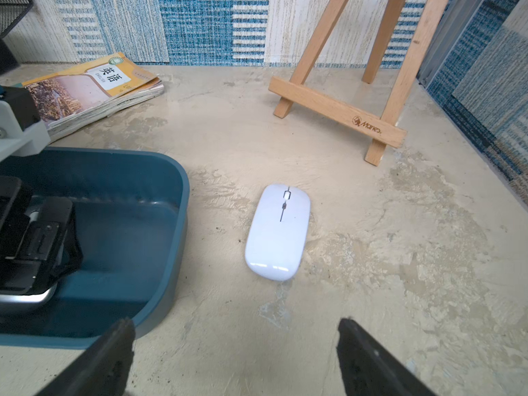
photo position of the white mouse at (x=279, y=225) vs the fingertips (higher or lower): higher
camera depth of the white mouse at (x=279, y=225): 24.0 cm
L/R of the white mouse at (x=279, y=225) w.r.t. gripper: right
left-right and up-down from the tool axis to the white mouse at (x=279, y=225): right by 4.4 cm, down by 3.9 cm
